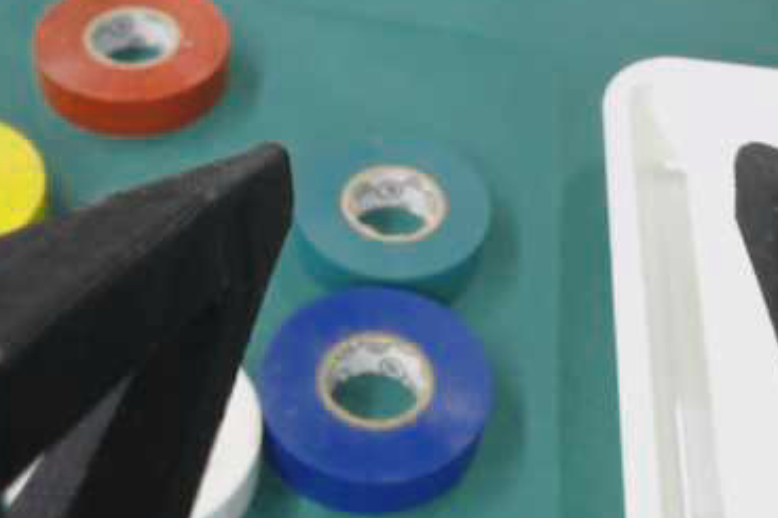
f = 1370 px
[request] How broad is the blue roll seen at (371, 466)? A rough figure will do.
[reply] 3 in
